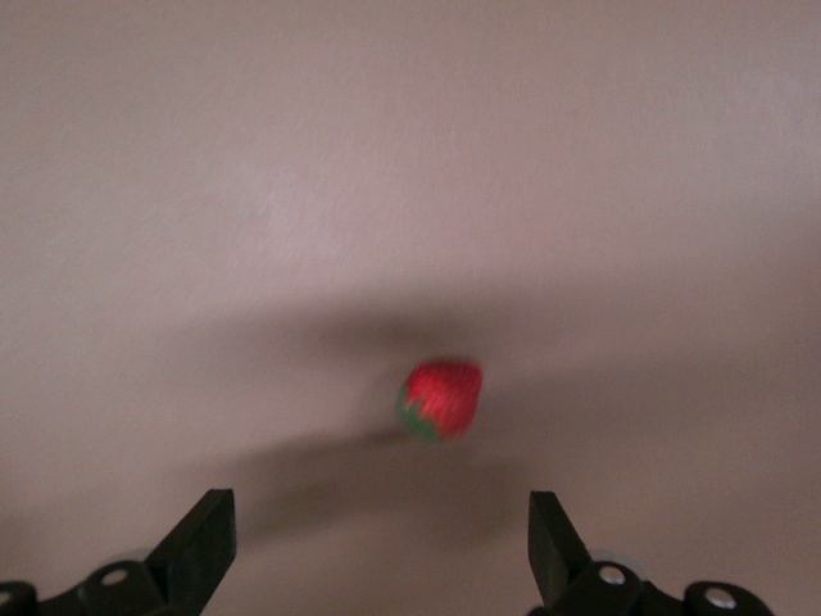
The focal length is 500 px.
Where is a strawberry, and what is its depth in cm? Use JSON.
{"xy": [438, 401], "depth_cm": 19.5}
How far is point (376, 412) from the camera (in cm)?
21.7
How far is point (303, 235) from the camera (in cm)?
20.8
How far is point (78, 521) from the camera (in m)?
0.21
